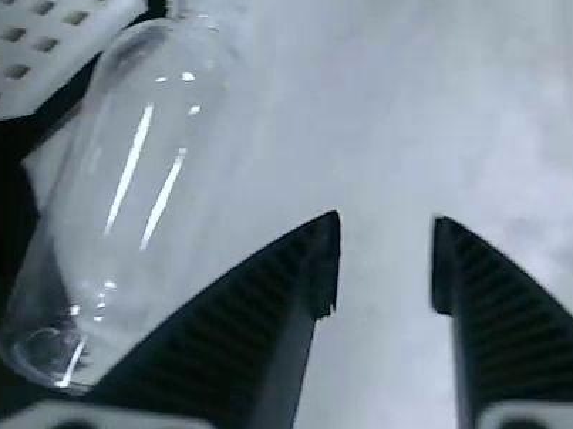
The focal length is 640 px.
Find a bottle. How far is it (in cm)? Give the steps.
Location: (154, 156)
Opposite edges: (71, 145), (219, 200)
Apparent size = sqrt((219 - 71)**2 + (200 - 145)**2) = 158 px
Physical size ~ 4.8 cm
Distance = focal length * physical size / apparent size = 640 * 4.8 / 158 = 19.4 cm
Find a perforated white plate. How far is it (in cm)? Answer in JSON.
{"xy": [12, 19], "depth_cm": 18.8}
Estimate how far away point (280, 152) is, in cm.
20.1
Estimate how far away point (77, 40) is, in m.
0.190
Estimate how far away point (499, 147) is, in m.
0.207
